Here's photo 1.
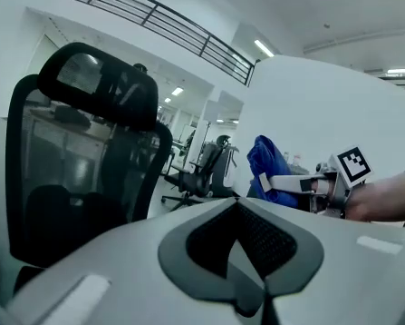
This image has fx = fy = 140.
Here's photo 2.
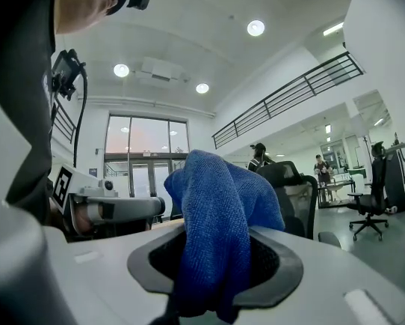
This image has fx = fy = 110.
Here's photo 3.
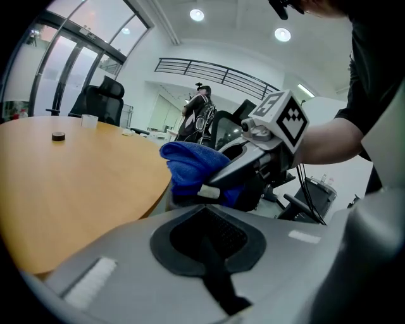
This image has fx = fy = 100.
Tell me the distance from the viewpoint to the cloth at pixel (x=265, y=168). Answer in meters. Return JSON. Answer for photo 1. {"value_m": 0.22}
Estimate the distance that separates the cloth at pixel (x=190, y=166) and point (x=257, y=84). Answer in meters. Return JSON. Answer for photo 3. {"value_m": 4.17}
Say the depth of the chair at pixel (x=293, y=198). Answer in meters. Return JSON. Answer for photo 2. {"value_m": 0.59}
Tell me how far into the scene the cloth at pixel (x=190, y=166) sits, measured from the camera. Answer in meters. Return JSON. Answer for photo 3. {"value_m": 0.12}
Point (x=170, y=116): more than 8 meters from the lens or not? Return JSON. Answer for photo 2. {"value": false}
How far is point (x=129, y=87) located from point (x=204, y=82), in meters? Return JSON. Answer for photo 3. {"value_m": 2.84}
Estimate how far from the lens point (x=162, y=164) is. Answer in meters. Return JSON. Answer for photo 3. {"value_m": 0.36}
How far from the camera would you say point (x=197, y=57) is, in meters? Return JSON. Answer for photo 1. {"value_m": 2.61}
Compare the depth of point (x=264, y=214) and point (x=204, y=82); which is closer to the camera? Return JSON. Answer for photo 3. {"value": "point (x=264, y=214)"}
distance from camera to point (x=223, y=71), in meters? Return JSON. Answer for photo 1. {"value_m": 2.93}
